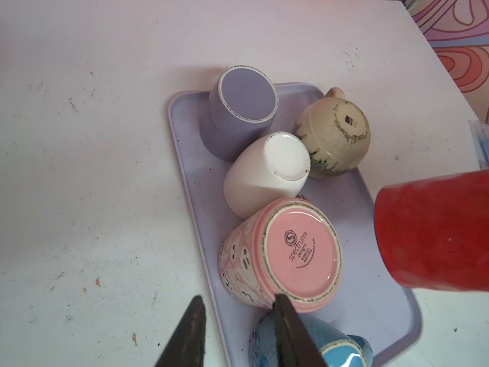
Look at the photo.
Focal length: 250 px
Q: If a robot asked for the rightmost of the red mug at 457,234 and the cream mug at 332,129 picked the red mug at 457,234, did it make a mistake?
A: No.
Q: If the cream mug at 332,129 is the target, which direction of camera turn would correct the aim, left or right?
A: Right.
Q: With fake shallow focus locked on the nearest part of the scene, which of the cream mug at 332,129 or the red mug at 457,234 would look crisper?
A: The red mug.
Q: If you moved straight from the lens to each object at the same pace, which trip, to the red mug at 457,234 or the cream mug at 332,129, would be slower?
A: The cream mug.
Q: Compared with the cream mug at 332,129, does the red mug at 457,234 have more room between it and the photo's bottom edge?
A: No.
